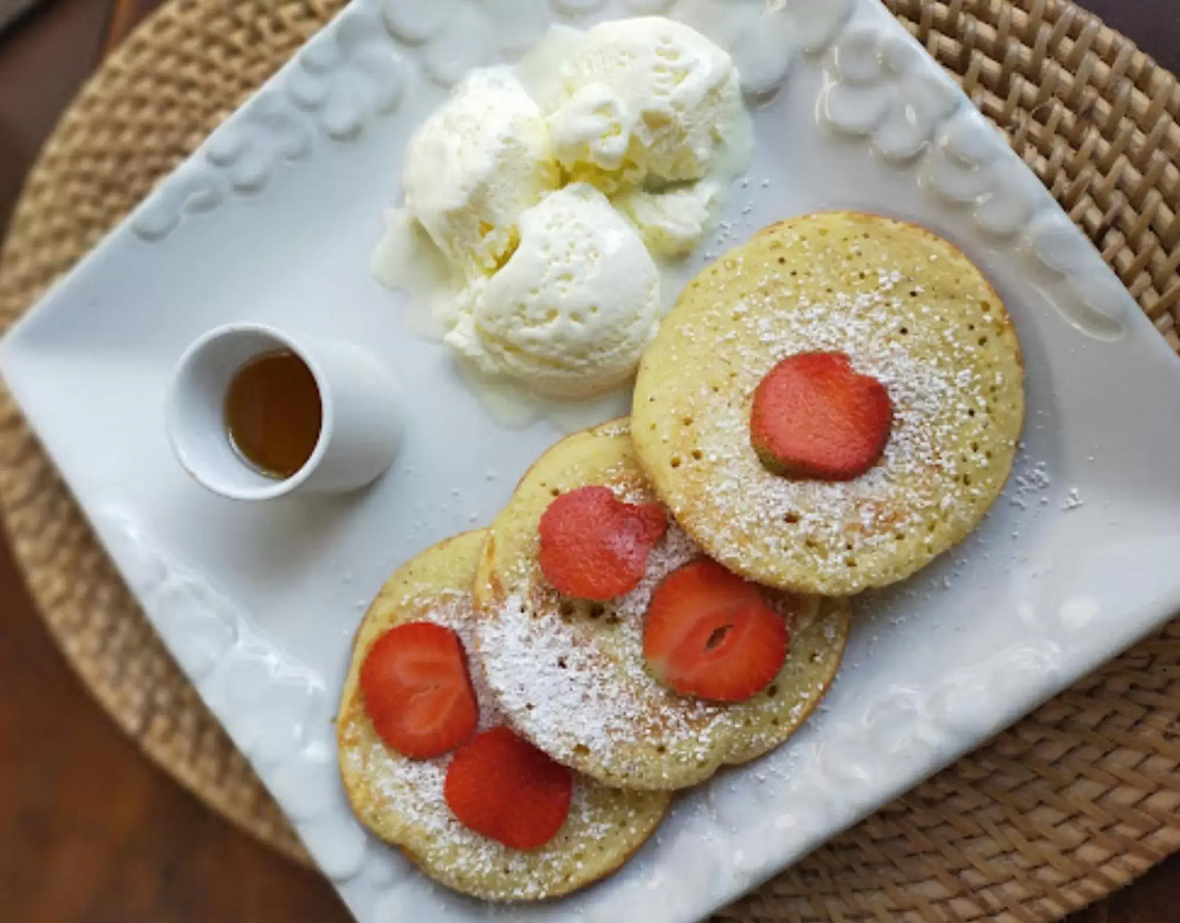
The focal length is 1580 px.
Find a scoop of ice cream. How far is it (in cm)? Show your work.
Pixel: (567, 301)
Edge pixels: (514, 379), (621, 218)
Span in pixels = sqrt((621 - 514)**2 + (379 - 218)**2) = 193 px
Actual span ~ 4.9 cm
Distance from the camera = focal length * actual span / span in pixels = 1580 * 4.9 / 193 = 40.1 cm
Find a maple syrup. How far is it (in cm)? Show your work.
Pixel: (274, 414)
Edge pixels: (272, 353), (275, 479)
Span in pixels = sqrt((275 - 272)**2 + (479 - 353)**2) = 126 px
Actual span ~ 3.3 cm
Distance from the camera = focal length * actual span / span in pixels = 1580 * 3.3 / 126 = 41.4 cm
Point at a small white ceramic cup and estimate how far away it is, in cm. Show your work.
Pixel: (340, 425)
Edge pixels: (168, 403), (401, 425)
Span in pixels = sqrt((401 - 168)**2 + (425 - 403)**2) = 234 px
Actual span ~ 6.0 cm
Distance from the camera = focal length * actual span / span in pixels = 1580 * 6.0 / 234 = 40.5 cm
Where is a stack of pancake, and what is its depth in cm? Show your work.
Pixel: (721, 519)
Edge pixels: (410, 854), (971, 264)
Span in pixels = sqrt((971 - 410)**2 + (854 - 264)**2) = 814 px
Actual span ~ 20.6 cm
Distance from the camera = focal length * actual span / span in pixels = 1580 * 20.6 / 814 = 40.0 cm
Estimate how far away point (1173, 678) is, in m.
0.408
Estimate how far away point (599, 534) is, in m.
0.393
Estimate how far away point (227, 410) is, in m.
0.408
